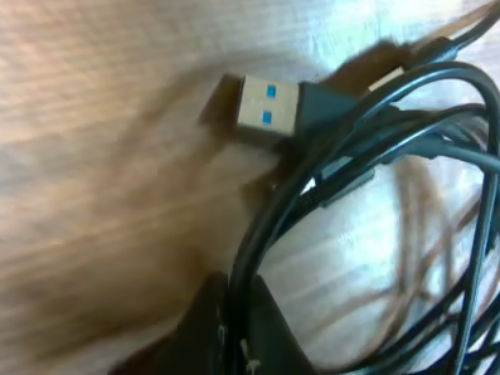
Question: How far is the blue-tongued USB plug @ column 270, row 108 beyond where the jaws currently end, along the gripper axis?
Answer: 0.5 inches.

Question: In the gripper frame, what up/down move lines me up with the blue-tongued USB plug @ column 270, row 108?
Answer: Up by 1.6 inches.

